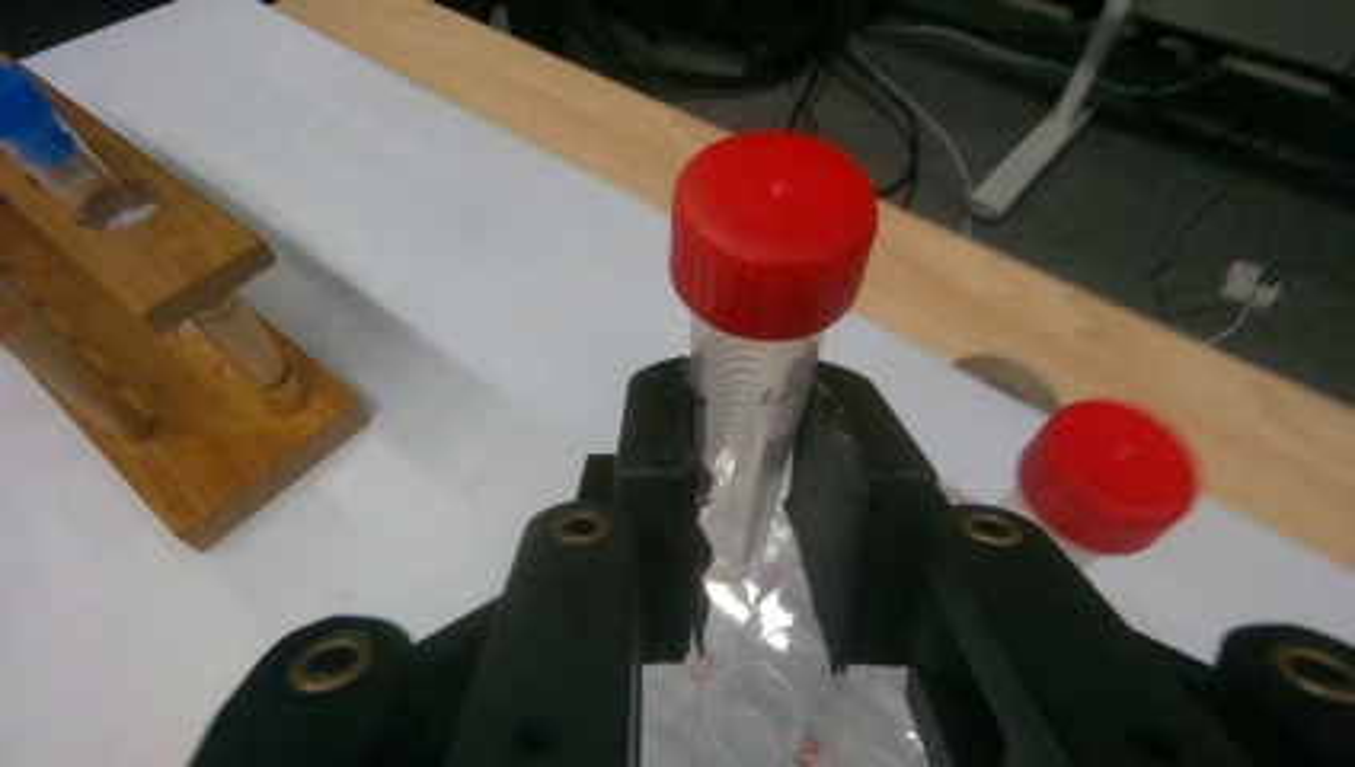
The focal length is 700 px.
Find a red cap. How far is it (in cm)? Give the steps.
Location: (774, 199)
Edges: (773, 132), (773, 340)
Size in the image = 340 - 132 = 208 px
Real size: about 1.8 cm
Distance from the camera = focal length * real size / size in the image = 700 * 1.8 / 208 = 6.1 cm
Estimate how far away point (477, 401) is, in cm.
25.9
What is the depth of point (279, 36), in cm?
42.7
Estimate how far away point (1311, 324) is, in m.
1.114
